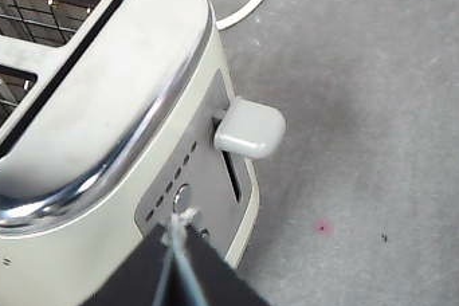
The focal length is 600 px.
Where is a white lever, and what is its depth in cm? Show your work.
Location: (251, 129)
Opposite edges: (221, 121), (281, 139)
Apparent size = sqrt((281 - 221)^2 + (139 - 121)^2) = 63 px
Real size ≈ 2.8 cm
Depth = focal length * real size / apparent size = 600 * 2.8 / 63 = 26.7 cm
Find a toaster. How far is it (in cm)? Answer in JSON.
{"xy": [87, 126], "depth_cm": 23.1}
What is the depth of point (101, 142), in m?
0.225
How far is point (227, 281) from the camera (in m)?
0.101
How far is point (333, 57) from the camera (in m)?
0.462
